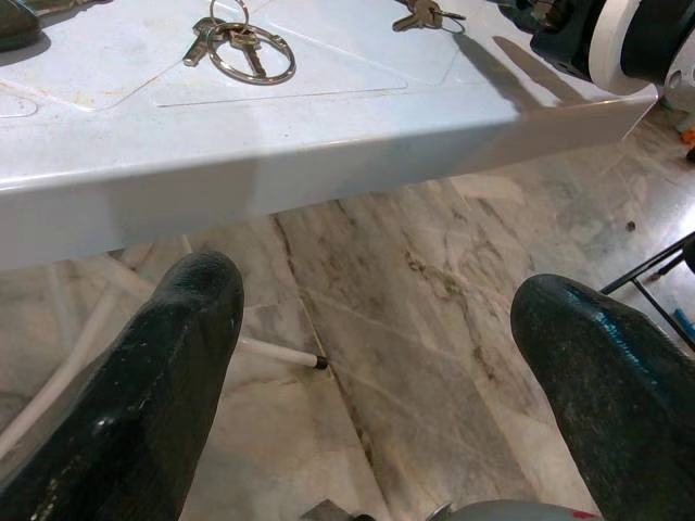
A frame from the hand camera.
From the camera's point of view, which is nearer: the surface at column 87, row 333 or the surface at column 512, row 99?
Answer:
surface at column 512, row 99
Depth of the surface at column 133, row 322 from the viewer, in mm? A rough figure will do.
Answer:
69
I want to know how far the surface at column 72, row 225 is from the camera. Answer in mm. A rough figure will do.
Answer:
147
